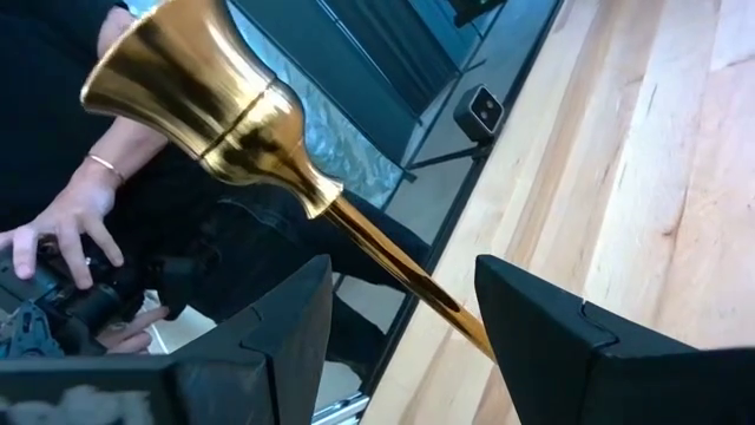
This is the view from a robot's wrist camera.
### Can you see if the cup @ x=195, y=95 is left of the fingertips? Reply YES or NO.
YES

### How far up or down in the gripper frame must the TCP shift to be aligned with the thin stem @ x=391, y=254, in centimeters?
up by 1.2 centimetres

